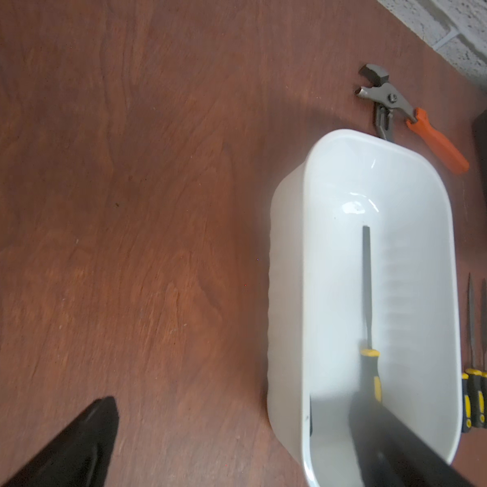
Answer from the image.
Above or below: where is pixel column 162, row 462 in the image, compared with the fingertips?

below

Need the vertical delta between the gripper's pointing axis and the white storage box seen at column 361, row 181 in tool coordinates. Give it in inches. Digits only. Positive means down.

-0.7

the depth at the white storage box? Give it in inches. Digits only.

10.7

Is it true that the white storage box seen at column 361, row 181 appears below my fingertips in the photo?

no

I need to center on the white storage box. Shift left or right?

right

